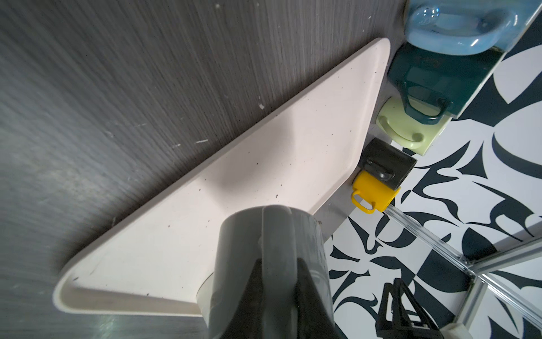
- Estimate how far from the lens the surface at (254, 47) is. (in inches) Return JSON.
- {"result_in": 5.3}
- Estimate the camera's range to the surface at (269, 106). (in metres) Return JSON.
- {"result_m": 0.172}
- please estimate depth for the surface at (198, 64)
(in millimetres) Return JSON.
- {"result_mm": 115}
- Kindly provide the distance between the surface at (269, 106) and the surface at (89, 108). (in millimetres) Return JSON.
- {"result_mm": 118}
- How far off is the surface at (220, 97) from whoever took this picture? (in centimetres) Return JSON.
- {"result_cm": 13.6}
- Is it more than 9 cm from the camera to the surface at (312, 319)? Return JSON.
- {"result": false}
